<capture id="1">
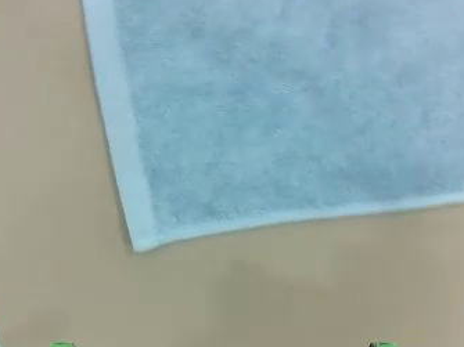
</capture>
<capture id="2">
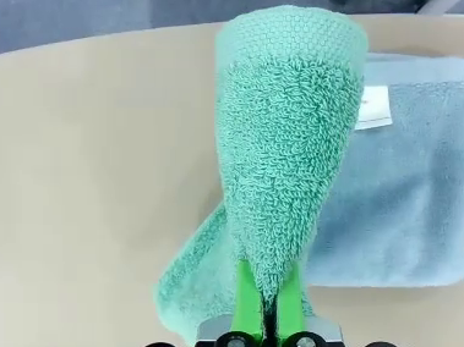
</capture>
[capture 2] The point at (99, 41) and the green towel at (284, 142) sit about 11 in from each other.
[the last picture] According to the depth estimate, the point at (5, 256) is 15 in from the camera.
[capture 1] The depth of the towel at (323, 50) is 12 in.
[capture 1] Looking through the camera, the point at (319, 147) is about 12 in away.
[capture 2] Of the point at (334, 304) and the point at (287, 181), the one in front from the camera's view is the point at (287, 181).
